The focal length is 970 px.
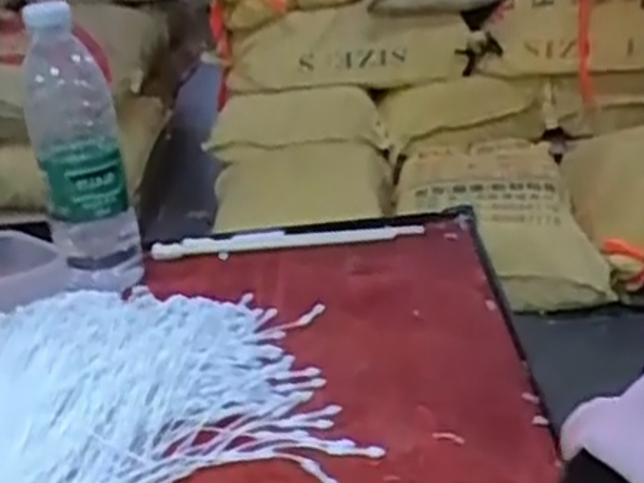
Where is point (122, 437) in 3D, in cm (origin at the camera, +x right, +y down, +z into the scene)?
(-11.6, 11.4, 55.5)

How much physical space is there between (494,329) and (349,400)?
0.12 metres

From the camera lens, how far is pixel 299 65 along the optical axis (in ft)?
9.27

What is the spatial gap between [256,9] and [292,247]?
7.069 feet

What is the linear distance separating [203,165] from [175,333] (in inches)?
79.32

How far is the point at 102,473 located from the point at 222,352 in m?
0.13

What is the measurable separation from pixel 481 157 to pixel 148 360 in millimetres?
1739

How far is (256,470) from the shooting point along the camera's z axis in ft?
1.75

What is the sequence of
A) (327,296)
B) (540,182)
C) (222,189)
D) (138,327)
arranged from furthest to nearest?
(222,189)
(540,182)
(327,296)
(138,327)

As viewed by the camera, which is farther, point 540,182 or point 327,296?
point 540,182

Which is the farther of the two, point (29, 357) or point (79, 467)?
point (29, 357)

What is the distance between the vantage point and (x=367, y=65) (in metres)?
2.68

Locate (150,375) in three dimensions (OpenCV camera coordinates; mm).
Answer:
(-106, 83, 597)

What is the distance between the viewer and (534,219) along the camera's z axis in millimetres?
1976

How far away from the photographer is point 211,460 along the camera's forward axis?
0.54m

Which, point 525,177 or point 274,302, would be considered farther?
point 525,177

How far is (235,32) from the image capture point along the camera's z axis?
288.8 centimetres

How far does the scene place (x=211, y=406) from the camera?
0.59 m

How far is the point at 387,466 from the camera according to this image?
52.9cm

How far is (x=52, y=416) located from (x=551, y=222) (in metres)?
1.54

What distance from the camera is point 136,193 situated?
108.43 inches

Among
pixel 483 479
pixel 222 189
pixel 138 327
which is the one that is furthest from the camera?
pixel 222 189

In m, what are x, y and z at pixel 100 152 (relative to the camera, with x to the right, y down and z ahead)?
(-0.166, -0.067, 0.727)
